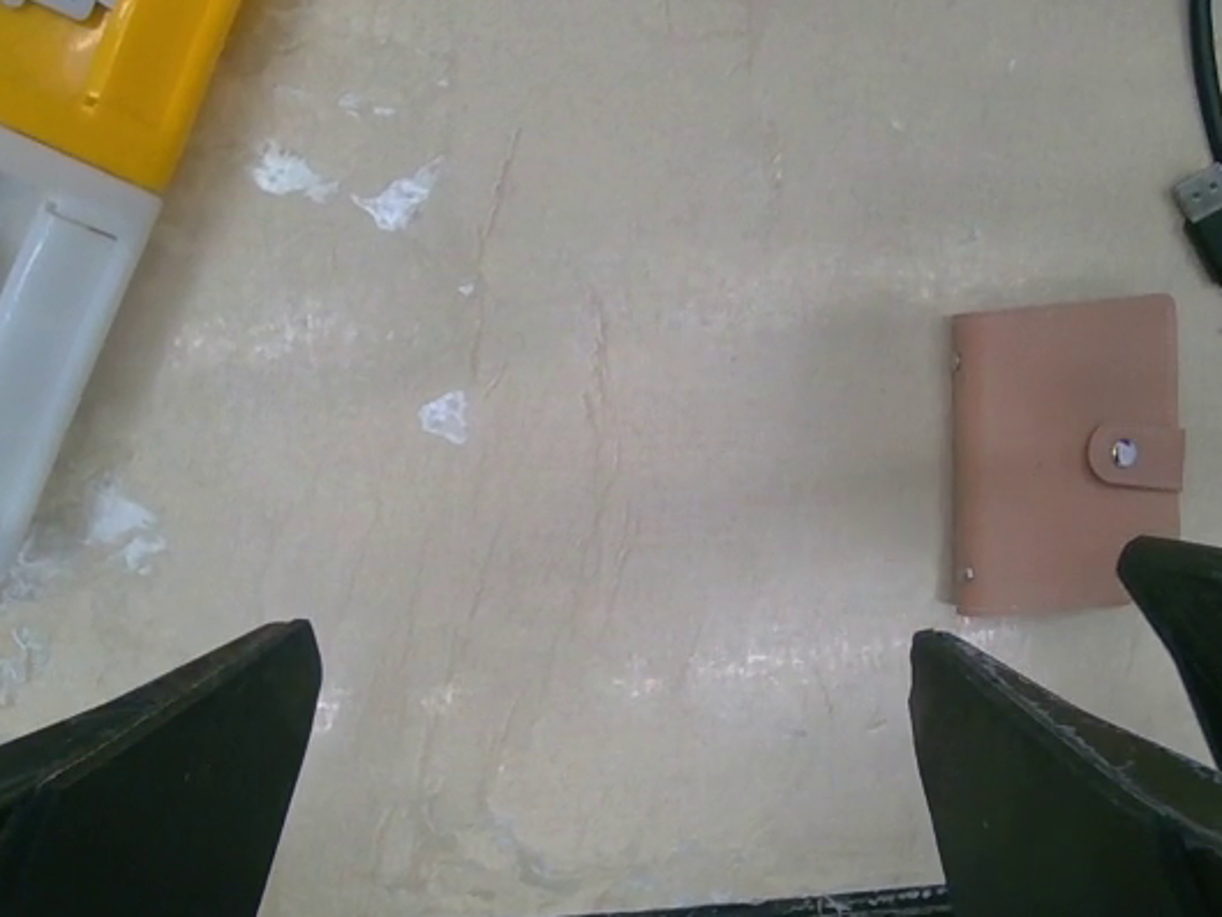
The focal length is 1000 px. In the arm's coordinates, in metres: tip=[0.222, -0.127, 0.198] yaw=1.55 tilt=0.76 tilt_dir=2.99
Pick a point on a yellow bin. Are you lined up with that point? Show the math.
Yellow bin: pixel (93, 84)
Going straight down, the gripper lands at: (564, 507)
Error right in the image ≈ -0.124 m
Error up in the image ≈ 0.117 m
Image right, in the arm's axes = (cos(yaw), sin(yaw)) = (cos(1.55), sin(1.55)) = (0.021, 1.000)
Image up, in the arm's axes = (-sin(yaw), cos(yaw)) = (-1.000, 0.021)
Move = error right × image right + error up × image up = -0.124 × (0.021, 1.000) + 0.117 × (-1.000, 0.021) = (-0.120, -0.122) m
Target = tip + move = (0.222, -0.127) + (-0.120, -0.122) = (0.102, -0.249) m
Length of the move = √((-0.120)² + (-0.122)²) = 0.171 m
Lined up (within 0.02 m)? 0.171 ≥ 0.02, so no
